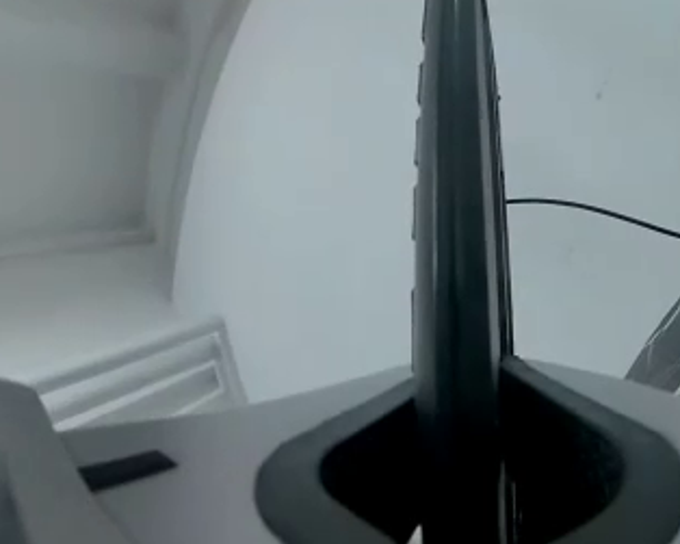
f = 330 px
Estimate, in the real 3D scene, the distance from the surface at (377, 213) to the surface at (278, 87). In centimetres, please.
roughly 62.1cm

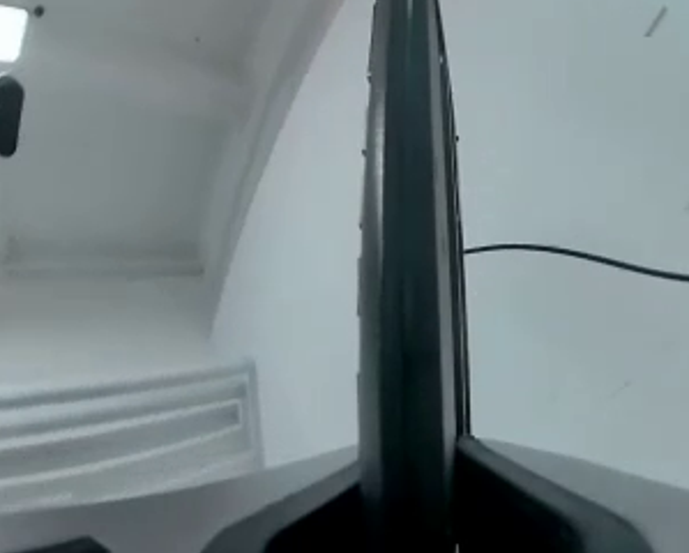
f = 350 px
Estimate, in the real 3D scene, the distance from the surface at (650, 236) to the surface at (667, 418). In centimetres, please.
roughly 37.0cm

